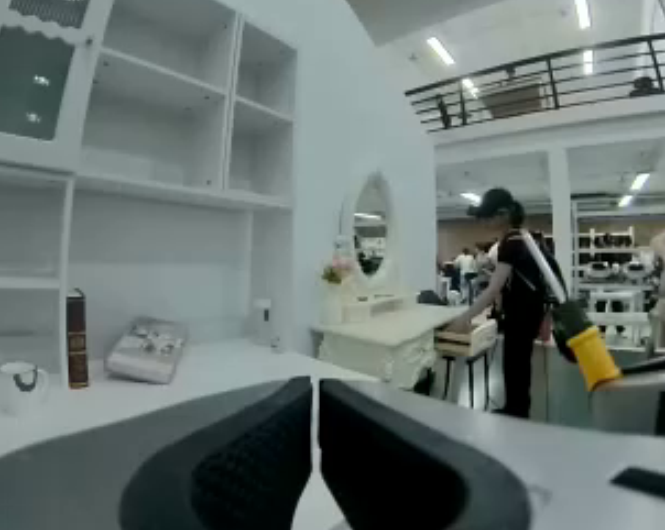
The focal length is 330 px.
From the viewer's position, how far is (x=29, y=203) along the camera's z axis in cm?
71.1

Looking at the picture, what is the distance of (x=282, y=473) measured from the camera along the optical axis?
94 millimetres

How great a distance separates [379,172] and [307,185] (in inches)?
23.59

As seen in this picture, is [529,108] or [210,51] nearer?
[210,51]

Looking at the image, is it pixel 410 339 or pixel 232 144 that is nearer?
pixel 232 144

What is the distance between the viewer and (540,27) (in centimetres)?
401.2

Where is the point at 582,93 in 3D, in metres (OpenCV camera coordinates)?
(3.484, -2.228, 3.602)

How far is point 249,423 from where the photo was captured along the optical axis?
0.083m

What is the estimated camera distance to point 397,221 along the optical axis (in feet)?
7.241

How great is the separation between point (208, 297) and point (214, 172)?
0.494 m

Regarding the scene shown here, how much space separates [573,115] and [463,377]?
374.4cm

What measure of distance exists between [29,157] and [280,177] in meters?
0.813

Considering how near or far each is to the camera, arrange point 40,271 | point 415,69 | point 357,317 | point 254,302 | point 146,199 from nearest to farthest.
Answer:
point 40,271, point 146,199, point 254,302, point 357,317, point 415,69

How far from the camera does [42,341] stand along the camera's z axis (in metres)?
0.769

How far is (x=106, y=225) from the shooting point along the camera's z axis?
2.971 feet

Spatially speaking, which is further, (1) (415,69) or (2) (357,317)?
(1) (415,69)

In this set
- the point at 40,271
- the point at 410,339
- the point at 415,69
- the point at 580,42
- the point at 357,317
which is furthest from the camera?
the point at 415,69

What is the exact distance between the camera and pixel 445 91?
501.1cm

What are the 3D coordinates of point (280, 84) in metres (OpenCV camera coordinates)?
(-0.203, -0.714, 1.184)

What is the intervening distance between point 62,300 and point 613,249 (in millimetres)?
5471

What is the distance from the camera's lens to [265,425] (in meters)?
0.086

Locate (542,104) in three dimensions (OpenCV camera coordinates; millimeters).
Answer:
(3013, -2172, 3936)

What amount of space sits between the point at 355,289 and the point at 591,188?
4.652 meters
